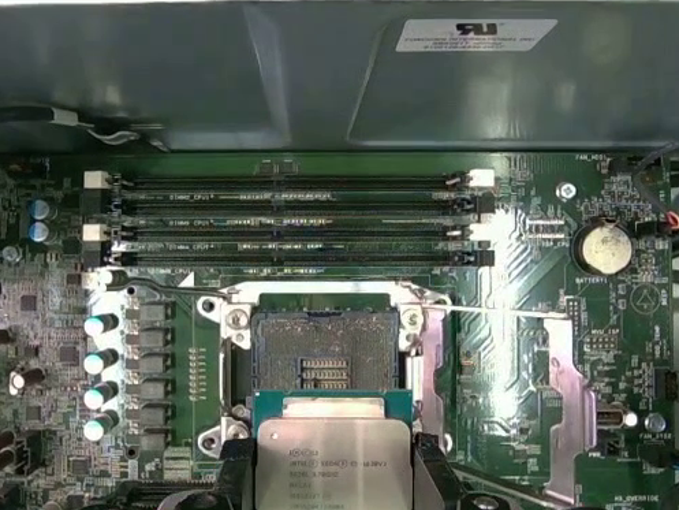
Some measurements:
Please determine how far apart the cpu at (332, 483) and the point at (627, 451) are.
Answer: roughly 14.4 cm
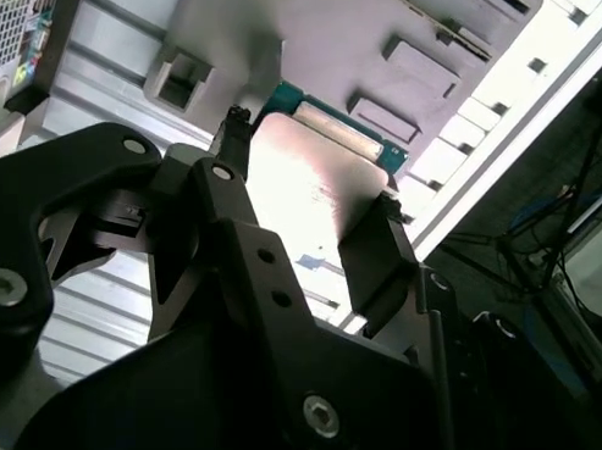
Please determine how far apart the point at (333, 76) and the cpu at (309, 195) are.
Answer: roughly 23.6 cm
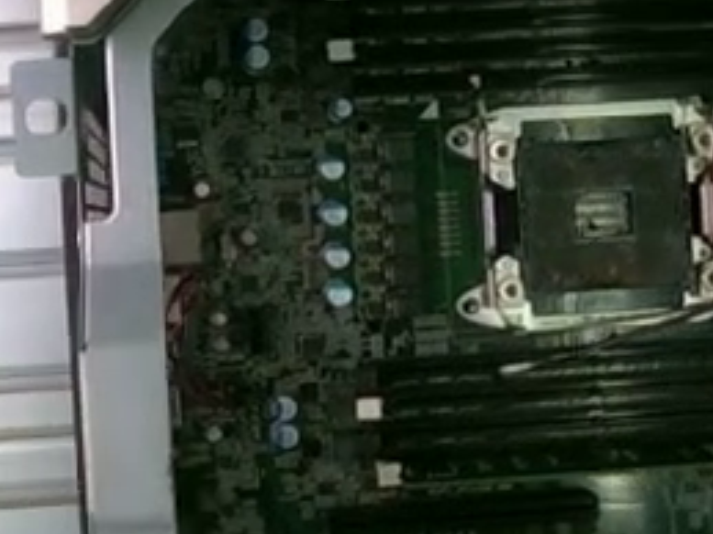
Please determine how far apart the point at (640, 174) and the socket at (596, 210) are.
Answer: roughly 1.9 cm
